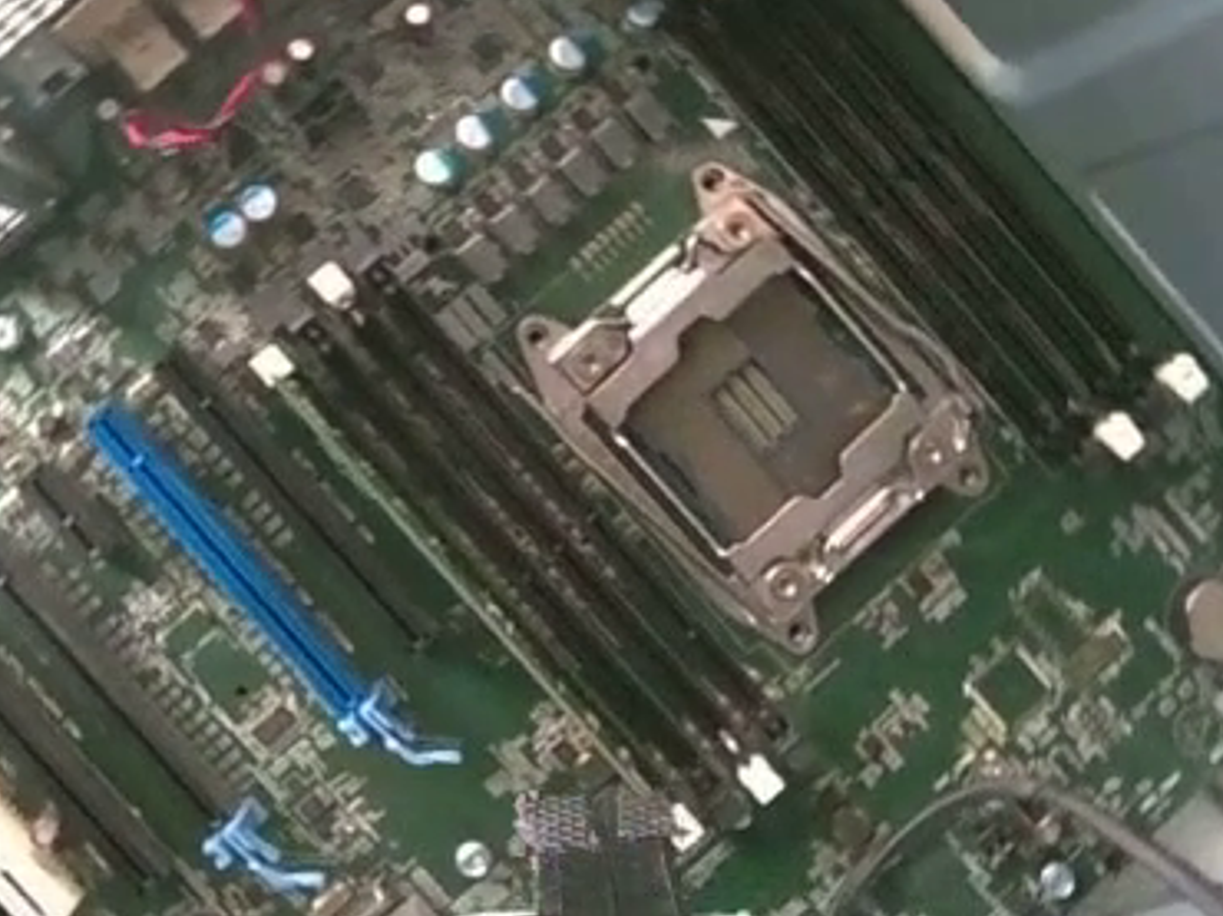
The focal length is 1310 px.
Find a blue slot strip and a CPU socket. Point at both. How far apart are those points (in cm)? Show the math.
Blue slot strip: pixel (358, 706), depth ~ 29.7 cm
CPU socket: pixel (771, 415), depth ~ 31.4 cm
Offset across the image ~ 11.7 cm
Depth offset = 31.4 - 29.7 = 1.7 cm
Total distance = sqrt(offset across the image**2 + depth offset**2) = sqrt(11.7**2 + 1.7**2) = 11.8 cm
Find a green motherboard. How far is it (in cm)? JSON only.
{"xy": [609, 61], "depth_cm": 31.5}
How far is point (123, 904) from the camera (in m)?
0.305
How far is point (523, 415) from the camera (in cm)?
31.0
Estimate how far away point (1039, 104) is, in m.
0.304
